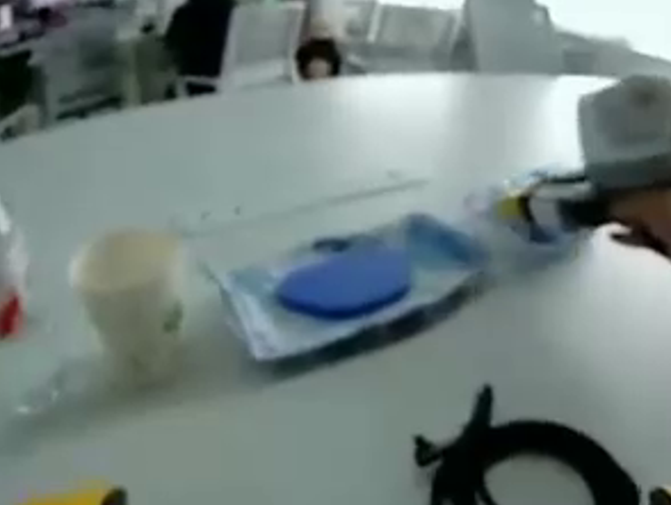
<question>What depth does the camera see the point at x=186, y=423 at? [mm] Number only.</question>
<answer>259</answer>
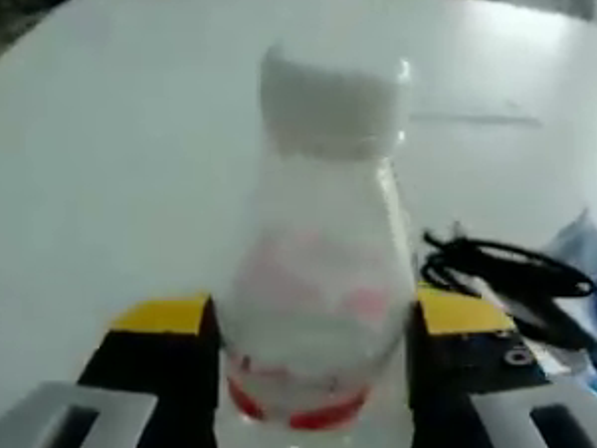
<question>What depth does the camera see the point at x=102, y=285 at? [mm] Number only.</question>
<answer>253</answer>
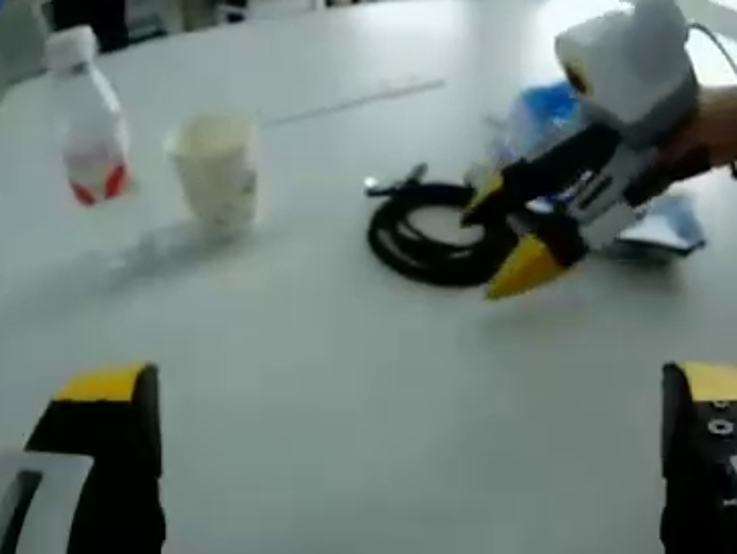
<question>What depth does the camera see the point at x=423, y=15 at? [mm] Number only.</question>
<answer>907</answer>
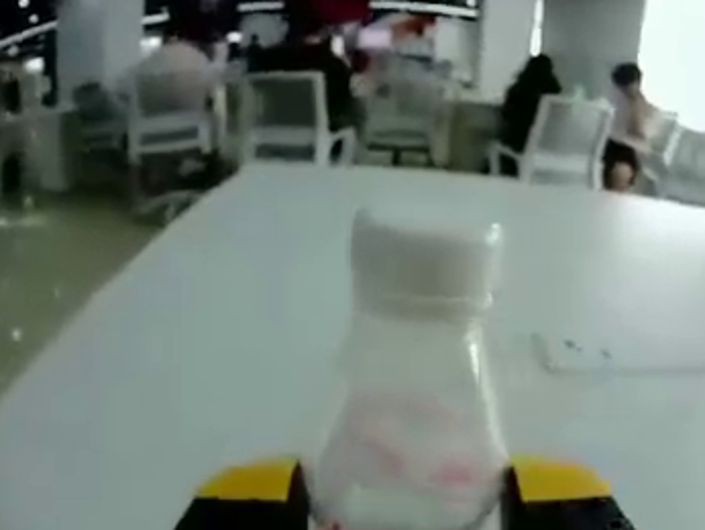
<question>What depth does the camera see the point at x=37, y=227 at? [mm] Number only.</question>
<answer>2766</answer>
